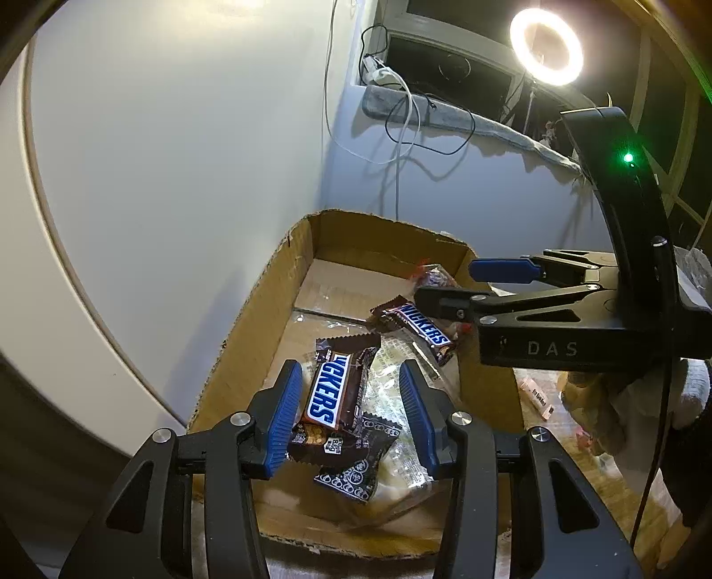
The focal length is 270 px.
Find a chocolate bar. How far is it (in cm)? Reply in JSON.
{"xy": [396, 314], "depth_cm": 22.3}
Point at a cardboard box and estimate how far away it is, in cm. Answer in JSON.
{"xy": [297, 511], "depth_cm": 12.2}
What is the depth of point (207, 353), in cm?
19.4
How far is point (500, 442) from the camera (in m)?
0.06
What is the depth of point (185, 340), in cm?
15.8
